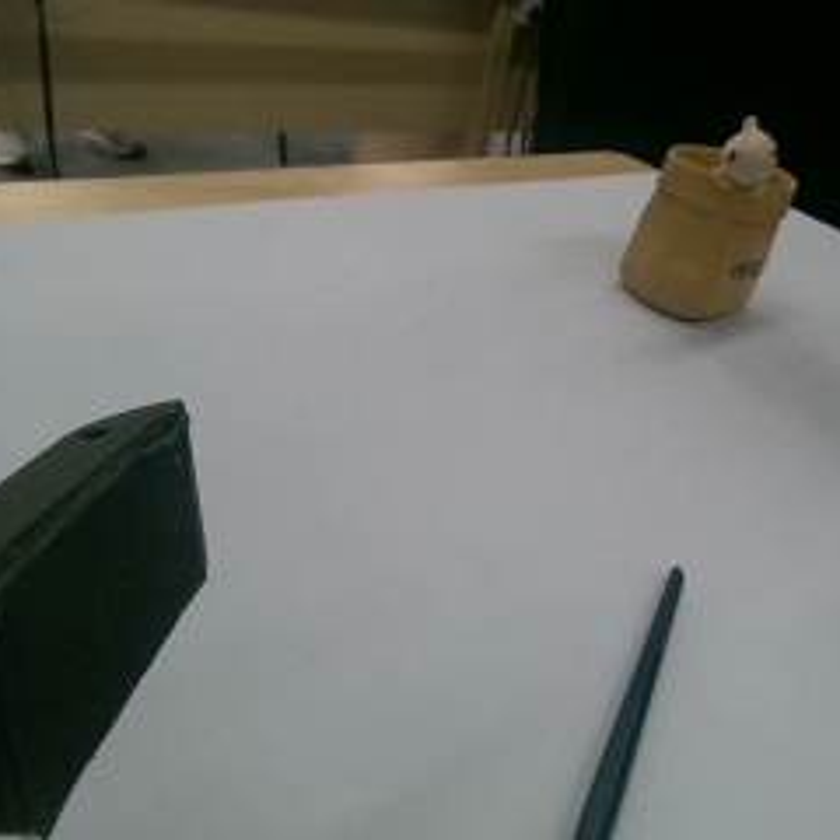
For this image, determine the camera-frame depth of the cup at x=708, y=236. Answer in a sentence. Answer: The depth of the cup at x=708, y=236 is 395 mm.
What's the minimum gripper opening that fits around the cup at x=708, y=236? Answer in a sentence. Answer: To fit around the cup at x=708, y=236, the fingers should spread 70 mm.
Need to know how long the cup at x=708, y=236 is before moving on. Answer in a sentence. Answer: Physically, the cup at x=708, y=236 is about 104 mm in length.
